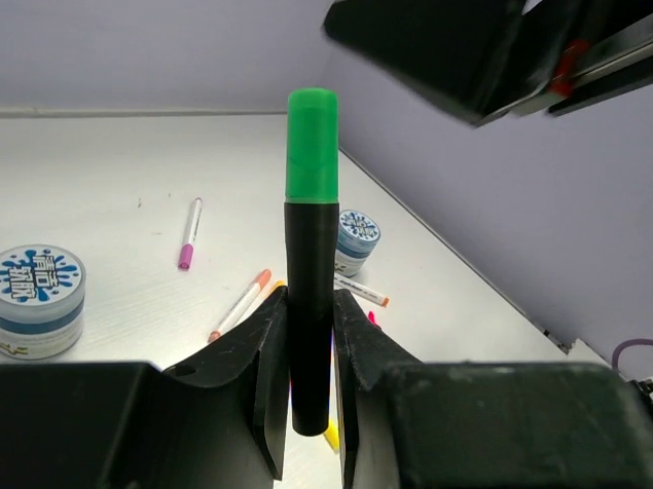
Q1. Does the point at 249,268 or the point at 357,119 sit farther from the camera?
A1. The point at 357,119

Q2. Give the depth of the point at 441,176 relative to the camera. No need to be exact.
A2. 79cm

Q3. Who is nearer to the camera, the point at 499,30 or the point at 144,291?
A3. The point at 499,30

